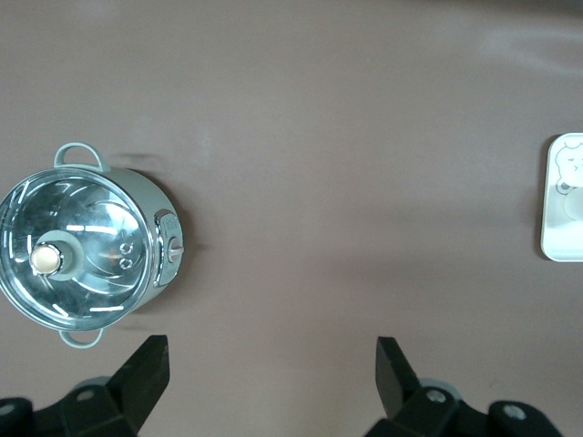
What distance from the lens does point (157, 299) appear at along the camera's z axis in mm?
650

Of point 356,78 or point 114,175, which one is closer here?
point 114,175

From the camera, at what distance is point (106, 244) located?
58.2 cm

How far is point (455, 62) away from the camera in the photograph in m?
0.590

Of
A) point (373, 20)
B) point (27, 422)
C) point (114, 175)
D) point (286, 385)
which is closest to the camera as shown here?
point (27, 422)

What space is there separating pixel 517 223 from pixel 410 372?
2.012ft

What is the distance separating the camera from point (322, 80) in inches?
23.59

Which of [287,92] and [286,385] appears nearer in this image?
[287,92]

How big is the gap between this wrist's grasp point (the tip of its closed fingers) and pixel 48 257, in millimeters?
420

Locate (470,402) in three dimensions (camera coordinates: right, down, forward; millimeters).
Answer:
(330, 338, 656)

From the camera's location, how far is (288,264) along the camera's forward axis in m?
0.635

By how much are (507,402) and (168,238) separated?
20.12 inches

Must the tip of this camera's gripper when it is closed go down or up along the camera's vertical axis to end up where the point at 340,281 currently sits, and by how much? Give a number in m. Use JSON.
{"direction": "down", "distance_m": 0.045}

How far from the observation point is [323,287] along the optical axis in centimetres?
63.8

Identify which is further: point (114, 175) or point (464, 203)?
point (464, 203)

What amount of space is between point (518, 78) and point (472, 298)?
38.6cm

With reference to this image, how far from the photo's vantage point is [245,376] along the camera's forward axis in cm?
66.1

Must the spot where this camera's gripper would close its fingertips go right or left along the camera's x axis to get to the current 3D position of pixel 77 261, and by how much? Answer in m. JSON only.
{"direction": "left", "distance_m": 0.285}

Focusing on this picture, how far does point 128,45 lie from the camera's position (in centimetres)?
60.0

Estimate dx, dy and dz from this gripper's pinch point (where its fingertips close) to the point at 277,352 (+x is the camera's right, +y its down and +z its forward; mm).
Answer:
(-21, 180, 490)

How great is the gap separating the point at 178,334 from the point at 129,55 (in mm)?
505

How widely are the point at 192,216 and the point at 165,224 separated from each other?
0.296 feet

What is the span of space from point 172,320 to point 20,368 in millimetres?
314

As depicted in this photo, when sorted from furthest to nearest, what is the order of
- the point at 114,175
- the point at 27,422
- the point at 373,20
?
the point at 373,20, the point at 114,175, the point at 27,422

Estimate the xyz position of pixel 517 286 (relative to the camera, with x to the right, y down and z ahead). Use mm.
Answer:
(402, 115, 629)

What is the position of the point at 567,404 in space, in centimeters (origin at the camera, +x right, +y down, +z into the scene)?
(50.7, 33.8, 65.2)

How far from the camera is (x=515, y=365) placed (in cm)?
64.5
